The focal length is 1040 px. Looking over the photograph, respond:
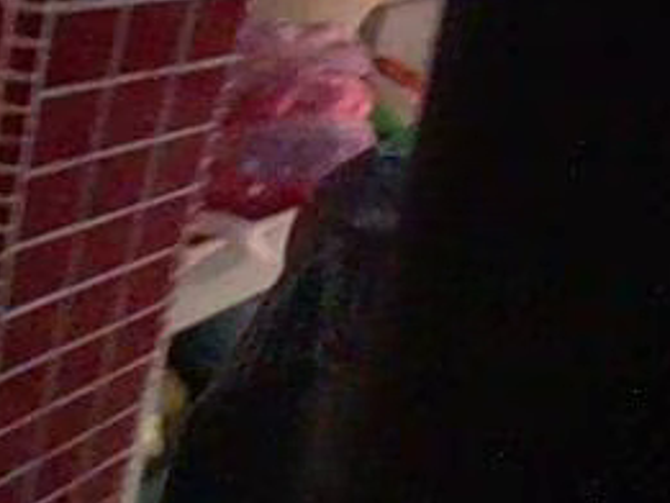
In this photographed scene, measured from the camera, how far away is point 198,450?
2.93 inches

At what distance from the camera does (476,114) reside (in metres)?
0.058

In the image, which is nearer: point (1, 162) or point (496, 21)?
point (496, 21)

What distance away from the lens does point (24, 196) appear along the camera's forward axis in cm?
57.3

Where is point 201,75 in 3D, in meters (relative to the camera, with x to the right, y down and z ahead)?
(-0.080, -0.106, 0.630)

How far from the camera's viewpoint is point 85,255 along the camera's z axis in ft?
2.118

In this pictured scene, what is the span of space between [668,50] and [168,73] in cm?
57.0

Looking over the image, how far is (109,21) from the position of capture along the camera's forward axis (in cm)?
54.5

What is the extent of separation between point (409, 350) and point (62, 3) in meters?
0.493

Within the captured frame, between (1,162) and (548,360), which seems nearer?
(548,360)

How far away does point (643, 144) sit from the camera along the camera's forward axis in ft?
0.181

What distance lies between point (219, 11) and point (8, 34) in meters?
0.141

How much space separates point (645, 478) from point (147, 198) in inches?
24.44

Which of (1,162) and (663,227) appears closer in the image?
(663,227)

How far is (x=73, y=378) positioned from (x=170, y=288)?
87 millimetres

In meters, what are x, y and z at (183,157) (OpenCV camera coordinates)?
(-0.095, -0.060, 0.665)

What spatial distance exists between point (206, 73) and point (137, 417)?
29.9cm

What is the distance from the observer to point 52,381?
696 mm

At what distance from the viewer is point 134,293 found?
2.342 feet

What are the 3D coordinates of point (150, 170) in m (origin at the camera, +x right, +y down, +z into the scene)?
(-0.112, -0.050, 0.646)

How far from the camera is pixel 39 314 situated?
2.110 ft
